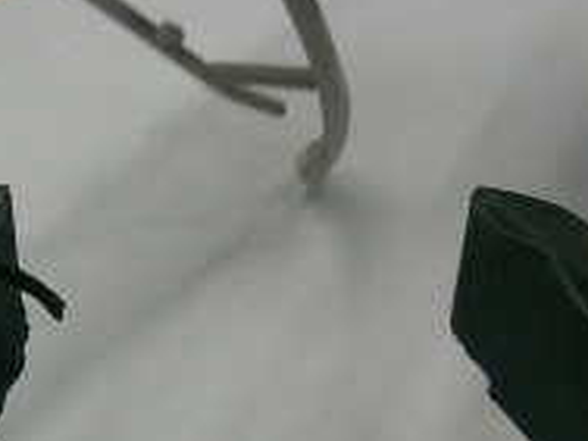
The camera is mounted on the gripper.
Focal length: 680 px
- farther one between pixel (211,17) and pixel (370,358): pixel (211,17)
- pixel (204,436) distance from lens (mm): 217
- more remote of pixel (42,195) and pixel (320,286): pixel (42,195)
